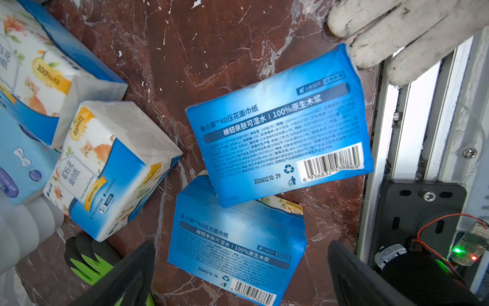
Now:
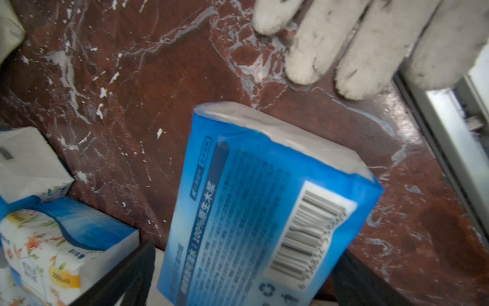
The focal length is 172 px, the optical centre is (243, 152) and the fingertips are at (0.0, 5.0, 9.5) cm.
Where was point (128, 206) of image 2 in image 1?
[124, 58]
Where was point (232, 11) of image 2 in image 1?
out of view
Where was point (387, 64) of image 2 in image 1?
[383, 52]
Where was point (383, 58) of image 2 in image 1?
[383, 47]
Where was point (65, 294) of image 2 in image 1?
[47, 94]
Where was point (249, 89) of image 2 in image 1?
[295, 15]
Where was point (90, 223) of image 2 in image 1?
[77, 48]
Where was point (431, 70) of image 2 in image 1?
[399, 70]
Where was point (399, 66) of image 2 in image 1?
[387, 58]
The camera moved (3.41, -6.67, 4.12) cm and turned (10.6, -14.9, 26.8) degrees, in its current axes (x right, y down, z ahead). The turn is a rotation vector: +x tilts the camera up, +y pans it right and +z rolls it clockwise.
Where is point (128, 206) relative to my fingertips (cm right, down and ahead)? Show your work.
Match in image 1: (124, 58)
Lens distortion: small, but non-square pixels can throw off triangulation
Estimated depth ~ 21.7 cm
Right of the camera ~ -14.6 cm
Down from the camera ~ 6.5 cm
Offset = (right, down, depth) - fingertips = (-14.6, 6.5, 21.7) - (0.0, 5.0, 9.5) = (-14.6, 1.5, 12.2) cm
Is that point where the fingertips would close? no
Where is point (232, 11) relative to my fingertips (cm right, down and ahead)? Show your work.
Match in image 1: out of view, so can't triangulate
Estimated depth ~ 12.8 cm
Right of the camera ~ -0.9 cm
Down from the camera ~ -9.9 cm
Offset = (right, down, depth) - fingertips = (-0.9, -9.9, 12.8) - (0.0, 5.0, 9.5) = (-0.9, -14.9, 3.3) cm
Is that point where the fingertips would close? no
